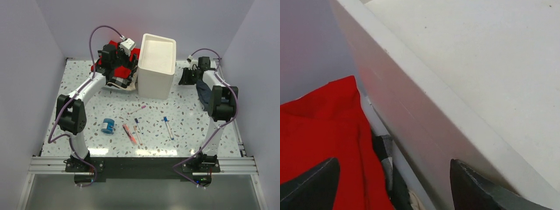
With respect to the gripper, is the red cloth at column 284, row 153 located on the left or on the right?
Easy: left.

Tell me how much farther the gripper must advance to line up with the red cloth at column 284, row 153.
10.7 cm from the fingertips.

